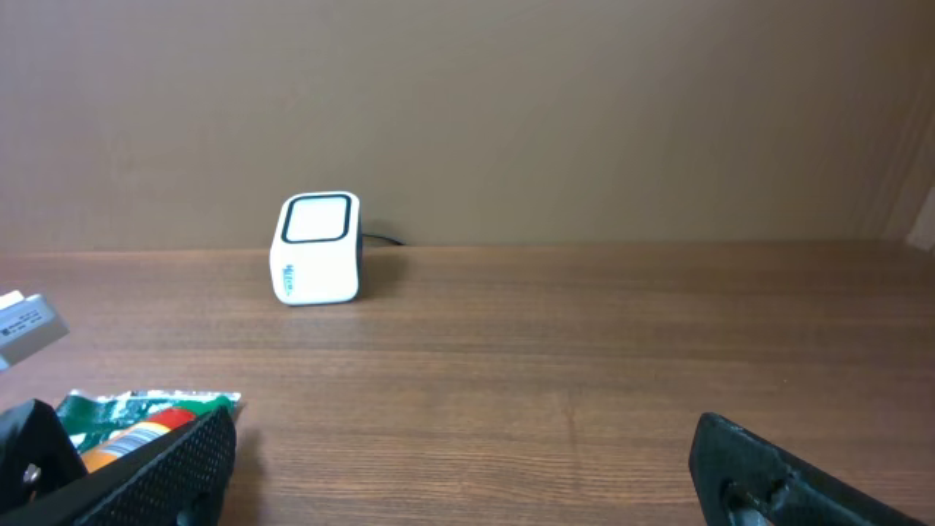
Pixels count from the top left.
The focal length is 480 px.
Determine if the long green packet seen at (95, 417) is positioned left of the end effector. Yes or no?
yes

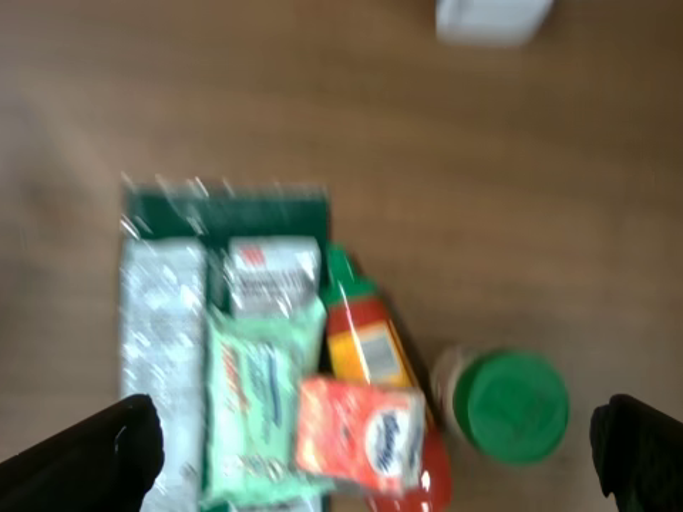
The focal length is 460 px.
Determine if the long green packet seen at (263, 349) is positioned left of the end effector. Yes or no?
yes

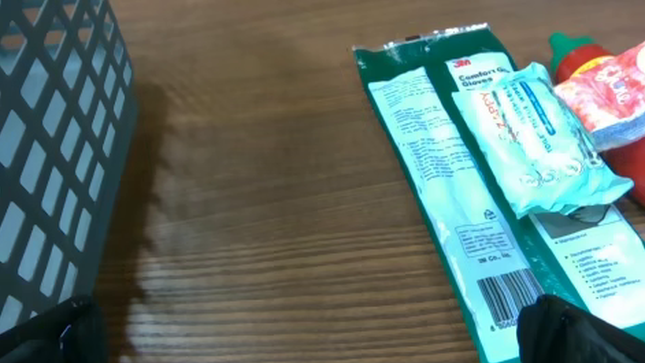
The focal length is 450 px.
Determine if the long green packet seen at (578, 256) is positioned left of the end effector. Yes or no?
no

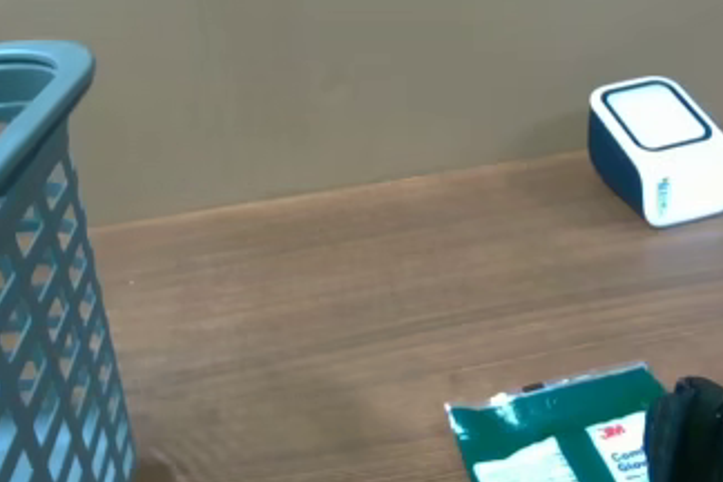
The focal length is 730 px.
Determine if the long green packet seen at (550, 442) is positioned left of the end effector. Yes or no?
no

